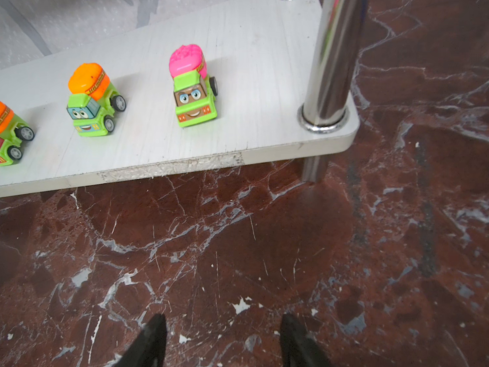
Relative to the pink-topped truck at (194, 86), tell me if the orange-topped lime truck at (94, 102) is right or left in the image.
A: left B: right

A

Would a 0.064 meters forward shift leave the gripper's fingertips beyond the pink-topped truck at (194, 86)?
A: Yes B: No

B

